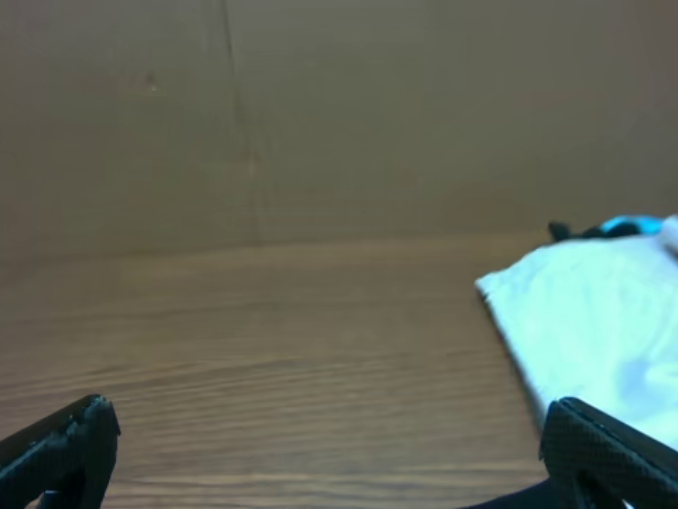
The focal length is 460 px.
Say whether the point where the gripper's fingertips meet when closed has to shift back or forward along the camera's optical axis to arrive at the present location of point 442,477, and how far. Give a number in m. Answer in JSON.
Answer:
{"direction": "forward", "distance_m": 0.197}

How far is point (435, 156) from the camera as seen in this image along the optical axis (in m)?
0.582

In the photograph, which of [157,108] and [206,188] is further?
[206,188]

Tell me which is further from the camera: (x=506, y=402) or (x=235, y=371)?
(x=235, y=371)

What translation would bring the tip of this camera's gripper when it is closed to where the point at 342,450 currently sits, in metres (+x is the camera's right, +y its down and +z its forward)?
(0.005, 0.101, 0.221)

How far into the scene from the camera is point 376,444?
31.8cm

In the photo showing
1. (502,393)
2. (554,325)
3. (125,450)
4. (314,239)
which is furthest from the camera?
(314,239)

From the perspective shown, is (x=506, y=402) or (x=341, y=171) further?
(x=341, y=171)

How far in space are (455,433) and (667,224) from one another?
331mm

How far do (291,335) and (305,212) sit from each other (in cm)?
21.8

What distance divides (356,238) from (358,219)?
27 mm

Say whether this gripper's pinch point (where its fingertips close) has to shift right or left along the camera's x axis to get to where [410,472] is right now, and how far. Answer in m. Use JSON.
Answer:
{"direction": "right", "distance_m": 0.048}

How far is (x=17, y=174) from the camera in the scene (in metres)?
0.586

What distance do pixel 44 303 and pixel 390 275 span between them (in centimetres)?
41.0

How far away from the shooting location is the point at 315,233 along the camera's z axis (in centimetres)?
62.8

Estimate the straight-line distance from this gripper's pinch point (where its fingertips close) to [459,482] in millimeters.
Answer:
233

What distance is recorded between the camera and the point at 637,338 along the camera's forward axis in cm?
34.3

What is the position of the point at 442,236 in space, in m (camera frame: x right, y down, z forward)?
(0.139, -0.024, 0.618)

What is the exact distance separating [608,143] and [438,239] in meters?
0.240

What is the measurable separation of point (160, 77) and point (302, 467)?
46.0 centimetres

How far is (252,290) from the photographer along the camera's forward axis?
52.5cm

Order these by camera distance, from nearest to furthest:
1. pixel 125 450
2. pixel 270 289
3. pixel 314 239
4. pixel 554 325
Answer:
pixel 125 450 < pixel 554 325 < pixel 270 289 < pixel 314 239

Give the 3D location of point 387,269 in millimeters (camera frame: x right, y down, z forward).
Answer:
(58, 17, 547)

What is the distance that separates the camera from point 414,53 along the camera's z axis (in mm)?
528

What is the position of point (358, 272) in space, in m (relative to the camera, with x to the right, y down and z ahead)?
(0.023, 0.021, 0.549)

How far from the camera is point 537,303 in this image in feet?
1.346

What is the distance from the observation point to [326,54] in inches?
20.74
